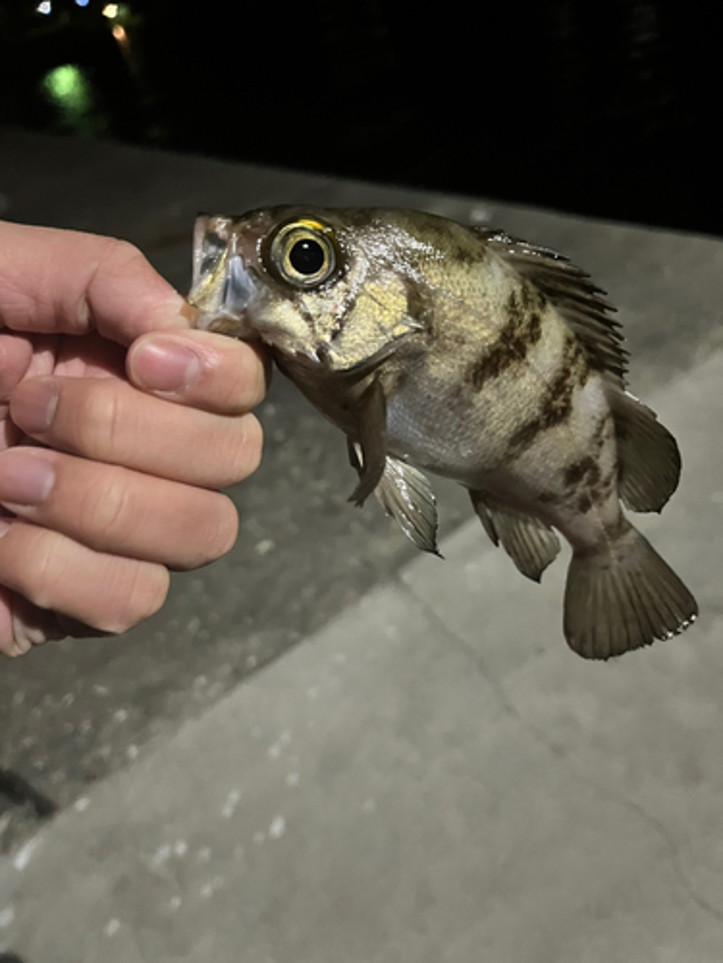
Operator: At what distance from the camera does the fish seen at [463, 390] appear?
1) 18.2 cm
2) 8.6 cm
3) 38.7 cm
4) 82.1 cm
Robot: 1)
